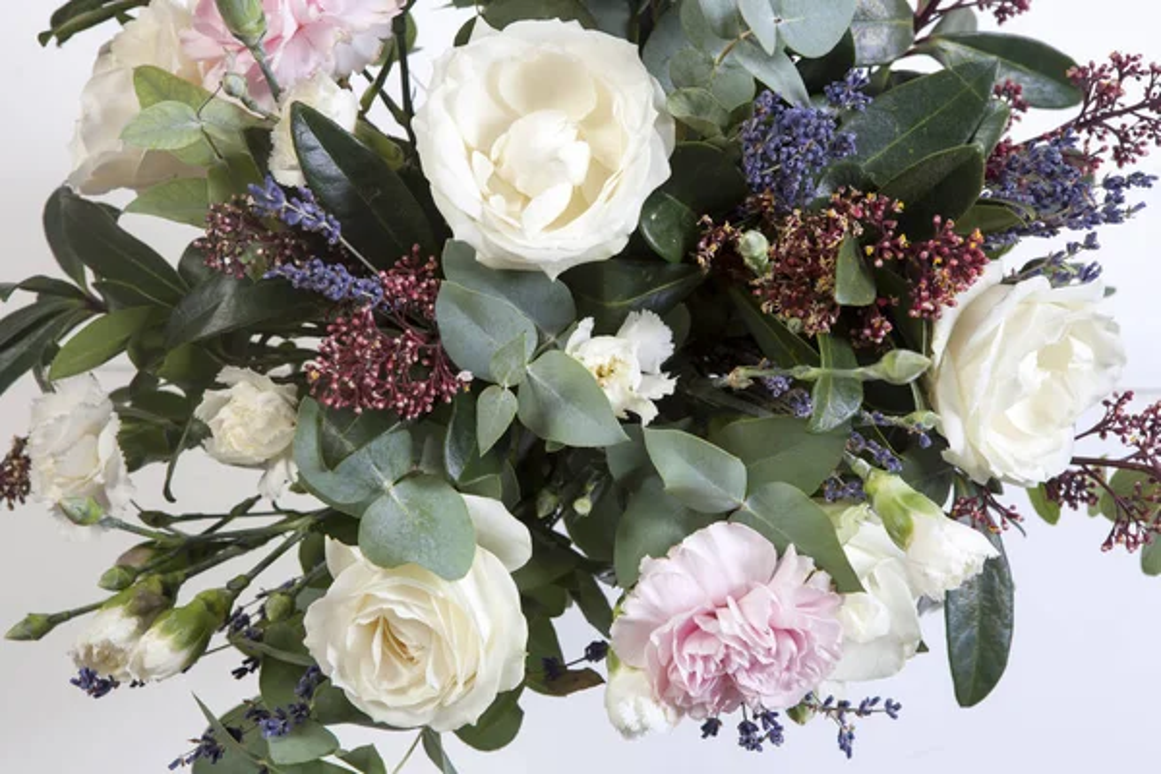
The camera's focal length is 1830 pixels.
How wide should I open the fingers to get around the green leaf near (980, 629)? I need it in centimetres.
2.2 centimetres
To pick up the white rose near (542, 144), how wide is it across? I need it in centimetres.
7.5 centimetres
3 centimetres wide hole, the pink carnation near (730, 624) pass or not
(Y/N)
N
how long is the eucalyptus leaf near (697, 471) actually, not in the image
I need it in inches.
1.4 inches
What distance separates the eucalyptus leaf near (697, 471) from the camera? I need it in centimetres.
55.2 centimetres
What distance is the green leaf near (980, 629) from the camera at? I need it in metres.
0.614 metres
